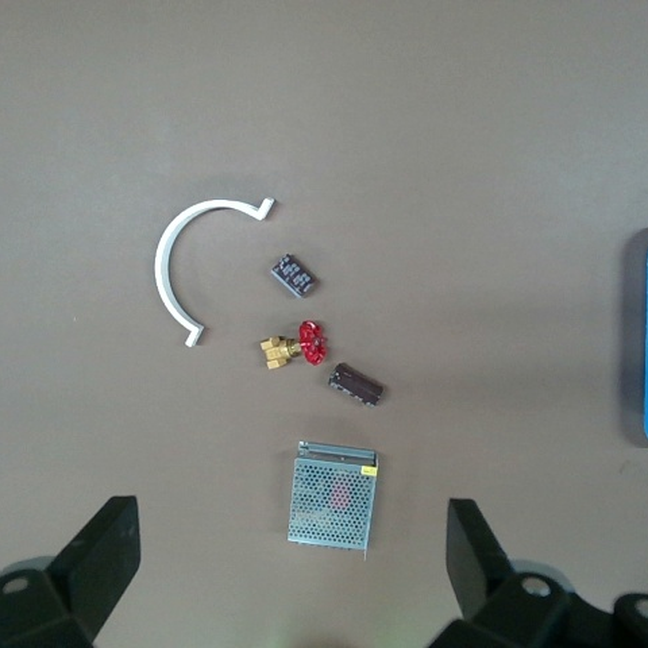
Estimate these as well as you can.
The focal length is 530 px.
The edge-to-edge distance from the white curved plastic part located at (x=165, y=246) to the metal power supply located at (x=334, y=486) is 0.175 m.
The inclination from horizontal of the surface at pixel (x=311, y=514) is 4 deg.
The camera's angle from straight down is 9 deg.
